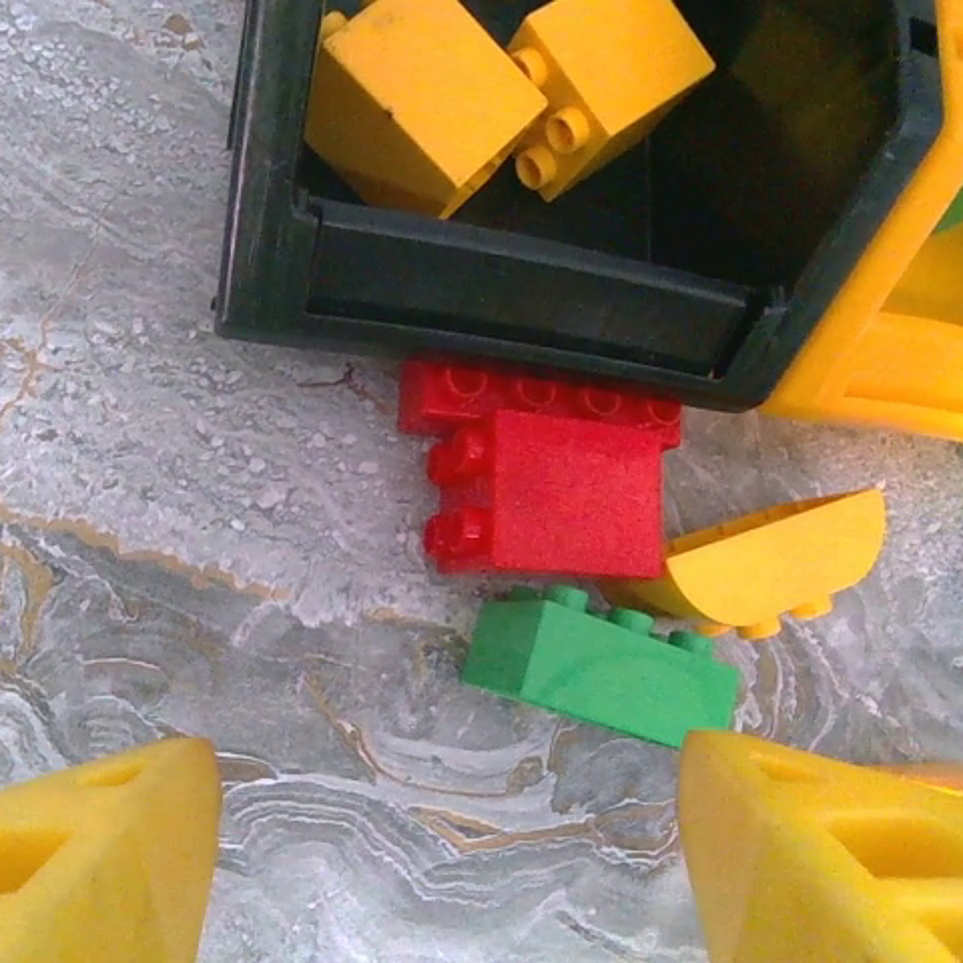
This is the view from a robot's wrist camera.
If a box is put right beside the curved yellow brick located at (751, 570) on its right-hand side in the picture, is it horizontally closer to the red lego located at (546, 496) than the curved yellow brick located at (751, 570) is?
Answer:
no
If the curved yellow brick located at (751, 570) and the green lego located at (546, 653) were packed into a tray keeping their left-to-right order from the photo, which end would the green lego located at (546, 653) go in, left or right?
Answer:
left
